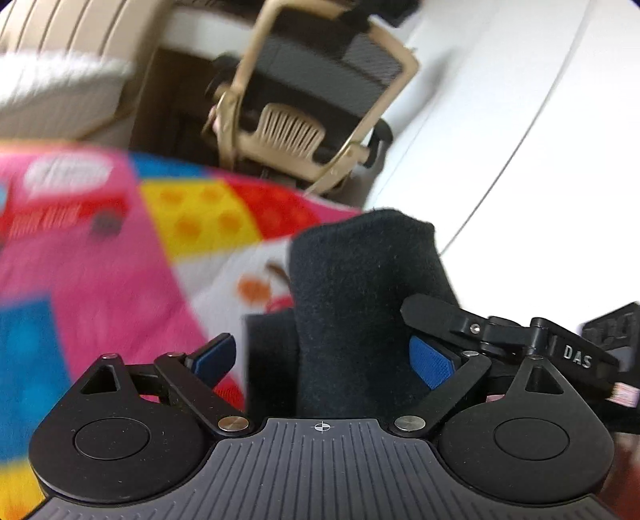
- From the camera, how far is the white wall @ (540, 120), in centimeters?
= 40.0
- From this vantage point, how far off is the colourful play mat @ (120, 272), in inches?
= 6.6
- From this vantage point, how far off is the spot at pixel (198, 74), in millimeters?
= 1189
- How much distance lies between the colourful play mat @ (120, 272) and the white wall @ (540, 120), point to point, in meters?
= 0.650
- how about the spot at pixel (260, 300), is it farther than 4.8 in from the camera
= Yes
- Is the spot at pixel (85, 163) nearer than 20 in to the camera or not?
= Yes
